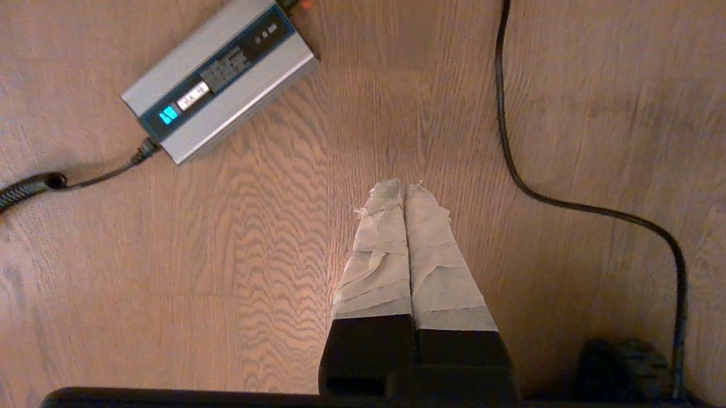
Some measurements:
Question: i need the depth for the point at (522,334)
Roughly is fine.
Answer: Depth: 22 inches.

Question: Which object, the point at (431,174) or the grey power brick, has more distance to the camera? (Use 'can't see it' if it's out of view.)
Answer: The point at (431,174) lies farther out.

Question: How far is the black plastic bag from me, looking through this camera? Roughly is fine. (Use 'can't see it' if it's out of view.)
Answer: can't see it

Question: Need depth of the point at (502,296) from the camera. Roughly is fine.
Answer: 22 inches, roughly.

